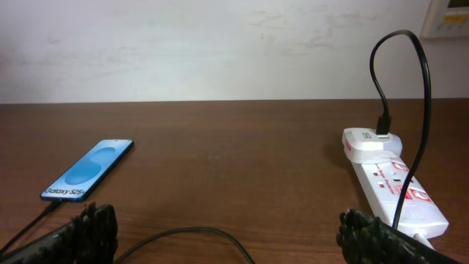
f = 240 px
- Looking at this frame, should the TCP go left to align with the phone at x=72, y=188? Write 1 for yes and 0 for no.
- 1
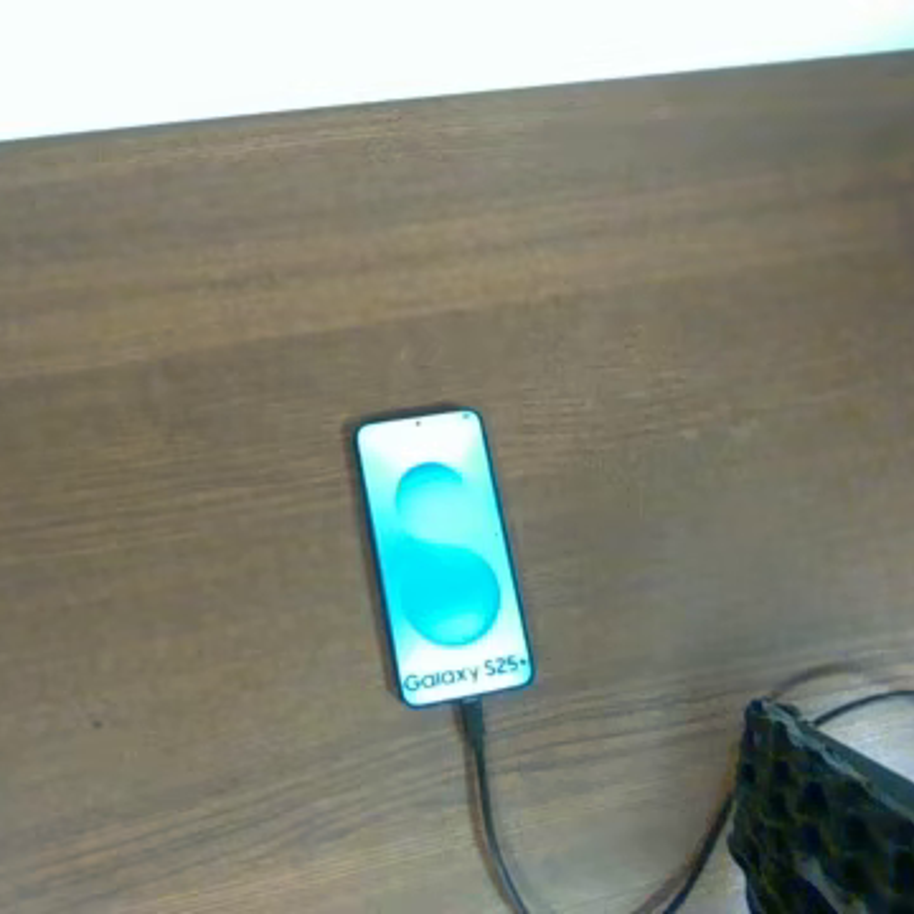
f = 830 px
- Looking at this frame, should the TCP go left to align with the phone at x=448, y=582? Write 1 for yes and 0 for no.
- 0
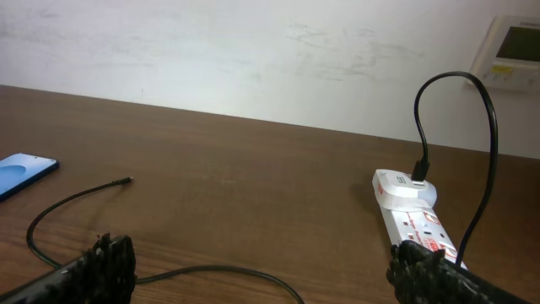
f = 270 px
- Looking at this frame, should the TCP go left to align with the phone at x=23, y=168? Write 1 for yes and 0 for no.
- 1
